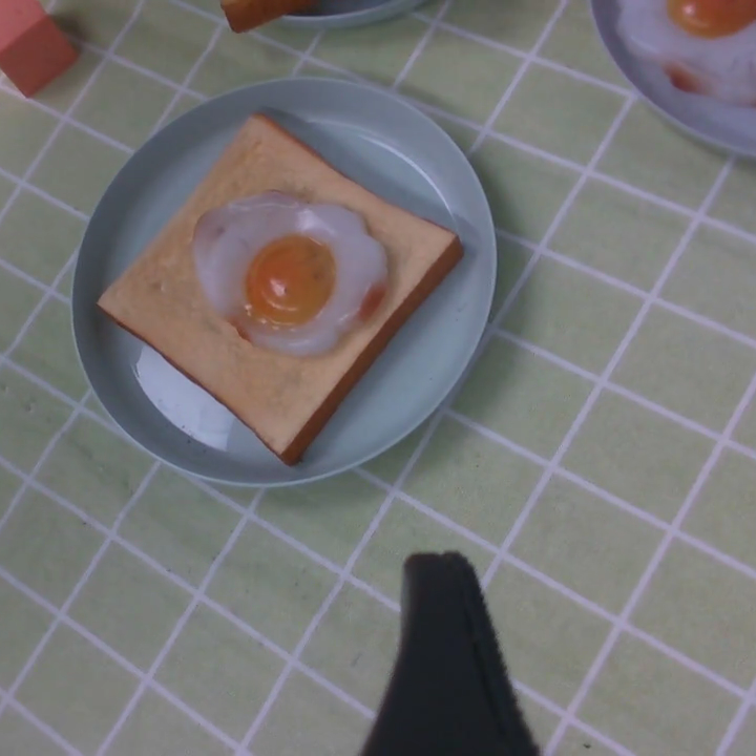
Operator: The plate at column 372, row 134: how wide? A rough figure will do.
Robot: 19 centimetres
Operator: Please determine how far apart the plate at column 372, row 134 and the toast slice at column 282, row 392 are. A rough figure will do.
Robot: 13 centimetres
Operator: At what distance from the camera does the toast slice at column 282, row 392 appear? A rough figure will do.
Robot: 39 centimetres
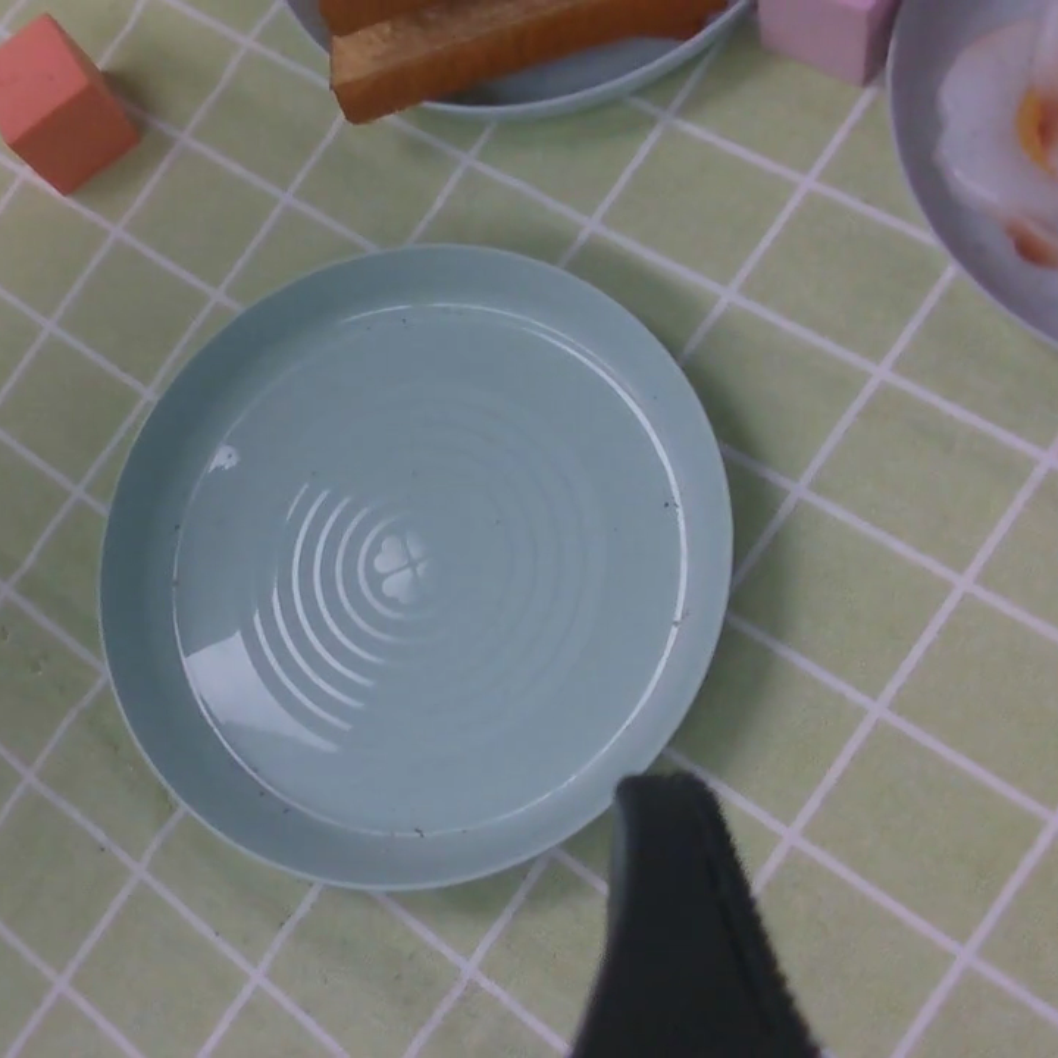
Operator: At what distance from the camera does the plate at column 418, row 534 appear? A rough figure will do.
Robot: 39 centimetres
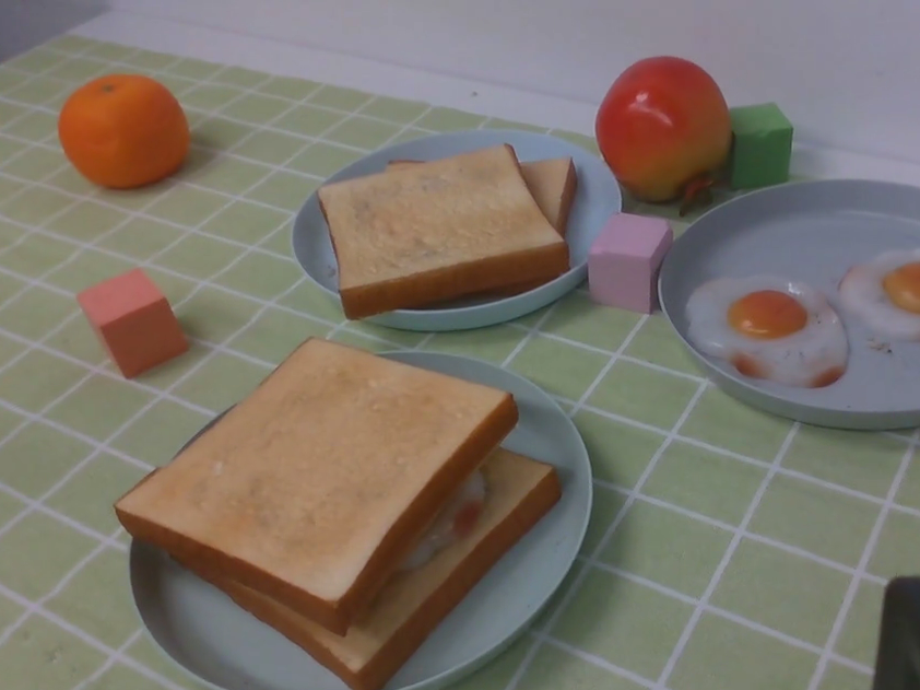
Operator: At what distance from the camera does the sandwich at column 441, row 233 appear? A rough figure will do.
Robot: 52 centimetres
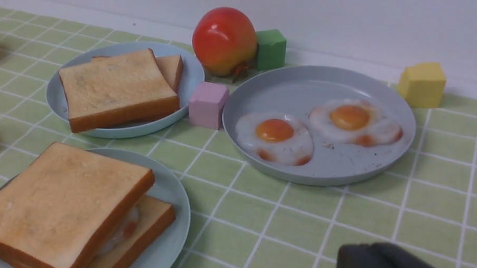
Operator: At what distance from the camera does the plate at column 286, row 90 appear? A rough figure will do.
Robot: 55 centimetres
